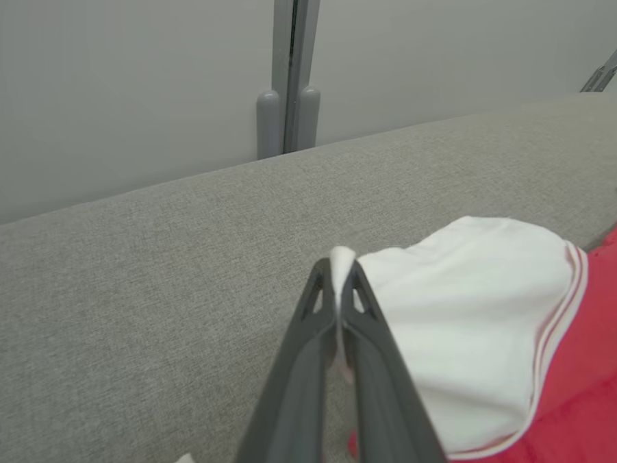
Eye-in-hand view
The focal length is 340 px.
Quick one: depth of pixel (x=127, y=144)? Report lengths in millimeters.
Roughly 518 mm.
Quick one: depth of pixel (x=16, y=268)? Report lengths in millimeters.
Roughly 198 mm.
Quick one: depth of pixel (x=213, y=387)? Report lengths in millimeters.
Roughly 157 mm.
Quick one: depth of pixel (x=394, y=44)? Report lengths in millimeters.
Roughly 572 mm.
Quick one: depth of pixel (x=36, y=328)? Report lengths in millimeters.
Roughly 174 mm.
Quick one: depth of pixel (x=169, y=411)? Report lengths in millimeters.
Roughly 150 mm.
